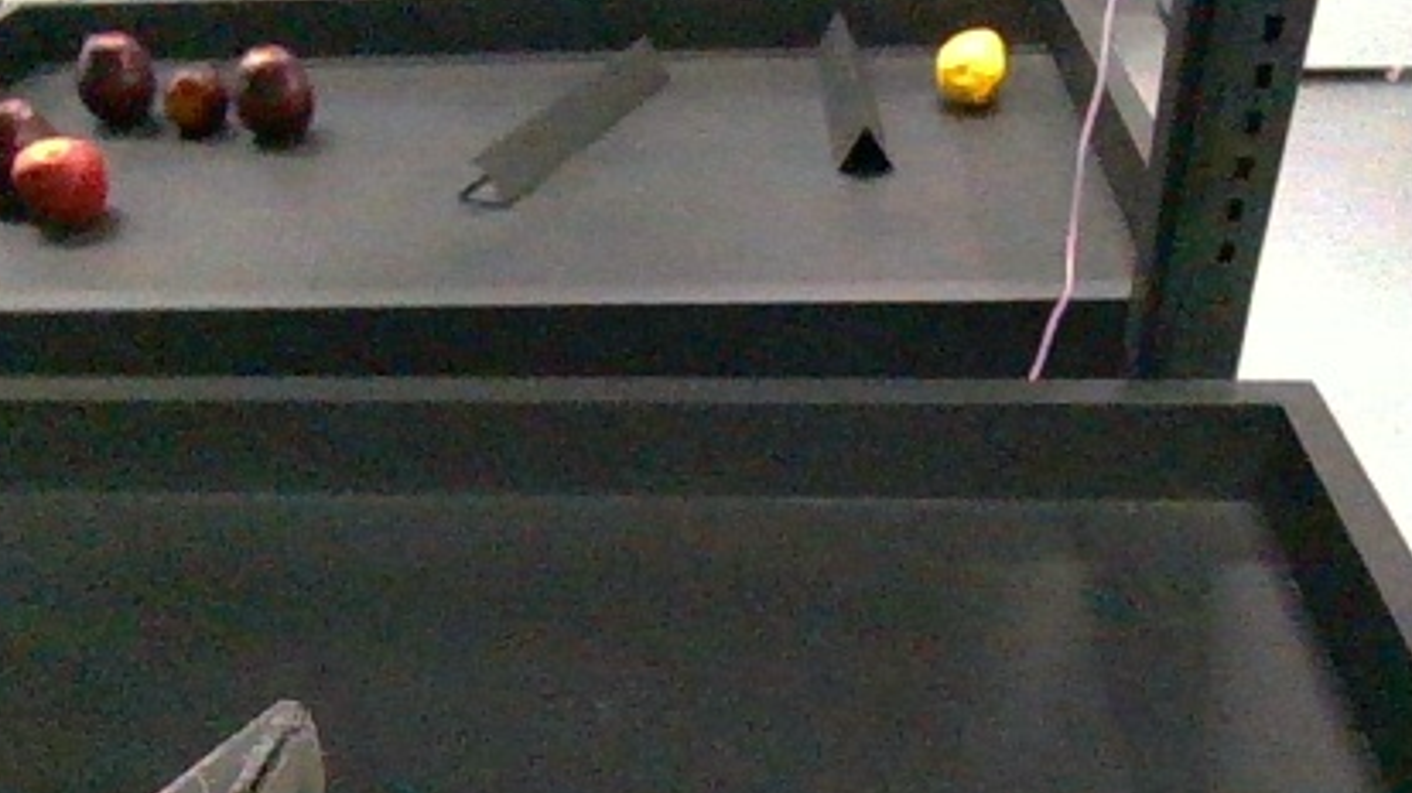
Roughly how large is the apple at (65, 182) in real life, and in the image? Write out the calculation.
True size ≈ 7.8 cm
Edge pixels: (11, 182), (107, 182)
Size in the image = 107 − 11 = 96 px
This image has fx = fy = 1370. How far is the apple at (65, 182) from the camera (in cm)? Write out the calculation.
Distance from the camera = focal length × true size / size in the image = 1370 × 7.8 / 96 = 111.3 cm
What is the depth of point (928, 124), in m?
1.318
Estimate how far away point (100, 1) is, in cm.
151.2
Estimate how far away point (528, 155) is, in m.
1.251
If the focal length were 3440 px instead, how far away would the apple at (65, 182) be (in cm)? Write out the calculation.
Distance from the camera = focal length × true size / size in the image = 3440 × 7.8 / 96 = 279.5 cm
